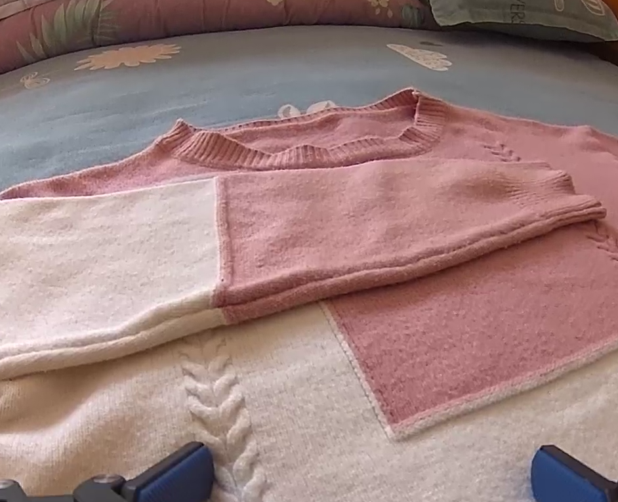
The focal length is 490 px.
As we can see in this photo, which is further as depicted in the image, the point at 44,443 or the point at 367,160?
the point at 367,160

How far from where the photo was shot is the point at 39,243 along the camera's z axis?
0.228 meters

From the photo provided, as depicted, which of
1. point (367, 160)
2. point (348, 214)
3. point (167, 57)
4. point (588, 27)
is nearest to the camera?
point (348, 214)

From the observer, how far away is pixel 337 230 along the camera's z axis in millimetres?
241

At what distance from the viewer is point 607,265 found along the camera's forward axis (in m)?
0.227

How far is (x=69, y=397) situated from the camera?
0.156 meters

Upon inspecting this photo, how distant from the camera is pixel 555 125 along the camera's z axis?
1.287 feet

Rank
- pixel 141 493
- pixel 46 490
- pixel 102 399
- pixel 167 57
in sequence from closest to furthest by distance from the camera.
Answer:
pixel 141 493
pixel 46 490
pixel 102 399
pixel 167 57

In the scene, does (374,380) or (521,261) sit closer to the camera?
(374,380)

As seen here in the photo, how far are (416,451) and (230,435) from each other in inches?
2.38

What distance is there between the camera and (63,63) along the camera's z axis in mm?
612

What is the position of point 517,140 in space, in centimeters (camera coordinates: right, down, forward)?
(16.3, -9.4, 36.2)

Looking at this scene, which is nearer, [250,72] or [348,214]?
[348,214]

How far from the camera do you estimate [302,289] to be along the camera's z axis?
0.197 metres

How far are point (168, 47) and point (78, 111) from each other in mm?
259

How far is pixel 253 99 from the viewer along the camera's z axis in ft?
1.409

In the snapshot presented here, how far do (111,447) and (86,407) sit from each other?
0.019 meters

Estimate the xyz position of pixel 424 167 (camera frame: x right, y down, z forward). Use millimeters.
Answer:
(70, -53, 294)

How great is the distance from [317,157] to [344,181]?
0.133 feet

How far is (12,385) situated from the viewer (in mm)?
150

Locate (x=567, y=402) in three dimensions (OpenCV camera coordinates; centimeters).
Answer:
(9.5, 5.4, 15.6)

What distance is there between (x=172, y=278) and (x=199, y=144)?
0.137 meters

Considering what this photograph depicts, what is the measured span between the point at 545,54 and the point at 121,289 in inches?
31.69
